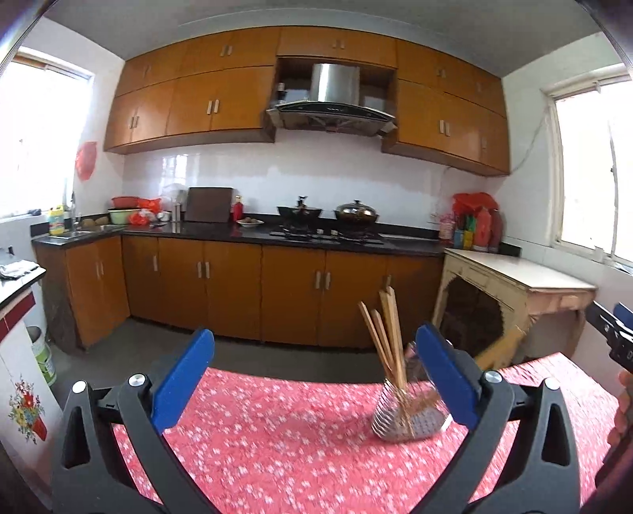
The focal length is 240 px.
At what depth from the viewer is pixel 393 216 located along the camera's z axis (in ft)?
6.270

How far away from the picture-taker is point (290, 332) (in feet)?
4.976

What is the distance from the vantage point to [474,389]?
0.061 meters

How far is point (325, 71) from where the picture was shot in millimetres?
1373

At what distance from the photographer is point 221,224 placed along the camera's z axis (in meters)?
1.730

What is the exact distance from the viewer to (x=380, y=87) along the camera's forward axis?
5.453 feet

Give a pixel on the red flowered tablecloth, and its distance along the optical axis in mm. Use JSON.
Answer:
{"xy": [277, 446], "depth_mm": 289}

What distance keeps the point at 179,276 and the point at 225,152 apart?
42.21 inches

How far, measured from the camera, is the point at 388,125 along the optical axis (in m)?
1.468

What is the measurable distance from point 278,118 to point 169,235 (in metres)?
1.081

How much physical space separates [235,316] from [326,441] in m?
1.297

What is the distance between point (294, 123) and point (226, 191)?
2.445 feet

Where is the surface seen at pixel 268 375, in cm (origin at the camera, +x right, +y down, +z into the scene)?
(-27.5, 68.5, 128.3)

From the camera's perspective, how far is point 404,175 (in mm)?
1841

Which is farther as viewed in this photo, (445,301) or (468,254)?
(445,301)

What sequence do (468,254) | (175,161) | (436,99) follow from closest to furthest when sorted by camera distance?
(468,254) → (436,99) → (175,161)

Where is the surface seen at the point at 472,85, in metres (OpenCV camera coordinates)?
(1.282, -1.411, 1.313)
